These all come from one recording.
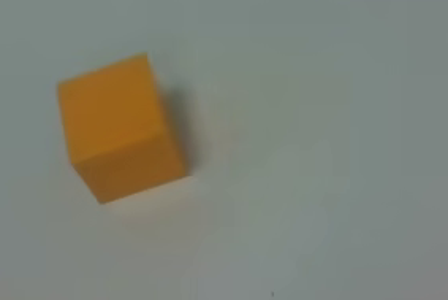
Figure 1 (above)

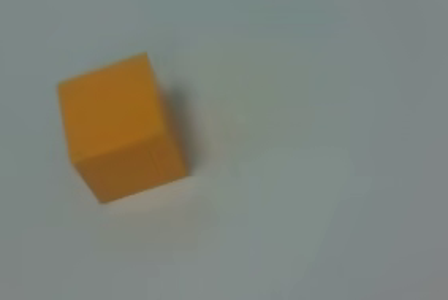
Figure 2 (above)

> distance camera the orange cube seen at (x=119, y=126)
0.380 meters.
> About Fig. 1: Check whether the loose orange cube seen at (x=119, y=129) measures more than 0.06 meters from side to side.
No.
